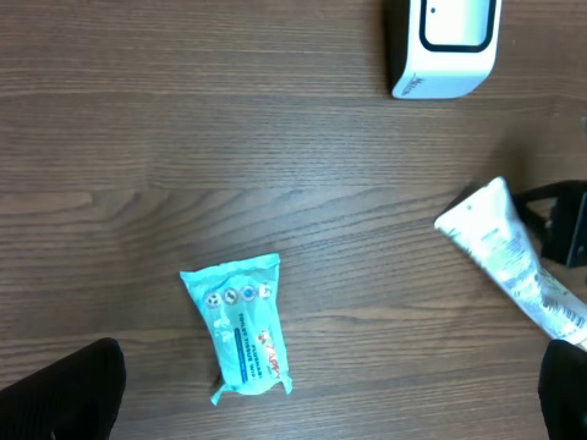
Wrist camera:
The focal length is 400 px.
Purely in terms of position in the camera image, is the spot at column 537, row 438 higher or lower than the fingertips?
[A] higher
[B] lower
B
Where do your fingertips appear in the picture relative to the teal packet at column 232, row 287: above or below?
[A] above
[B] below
B
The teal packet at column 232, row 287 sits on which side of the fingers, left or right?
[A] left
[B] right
A
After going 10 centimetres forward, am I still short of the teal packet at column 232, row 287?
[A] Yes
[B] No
A
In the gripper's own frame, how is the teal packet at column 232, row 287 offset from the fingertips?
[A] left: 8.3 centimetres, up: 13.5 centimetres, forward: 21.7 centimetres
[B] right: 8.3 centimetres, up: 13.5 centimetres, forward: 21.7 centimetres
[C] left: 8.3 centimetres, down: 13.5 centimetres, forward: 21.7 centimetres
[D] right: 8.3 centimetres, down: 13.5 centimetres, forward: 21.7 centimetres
C
